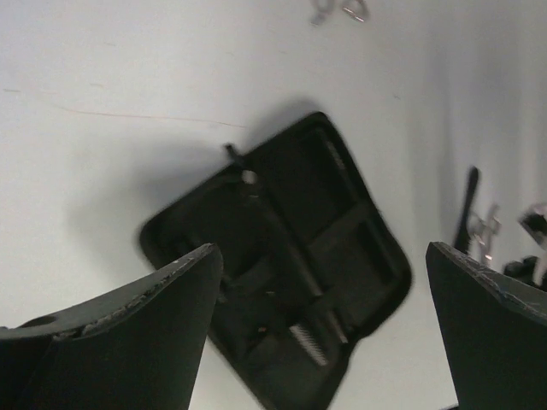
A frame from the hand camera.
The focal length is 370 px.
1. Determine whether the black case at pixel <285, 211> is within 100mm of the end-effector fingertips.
nope
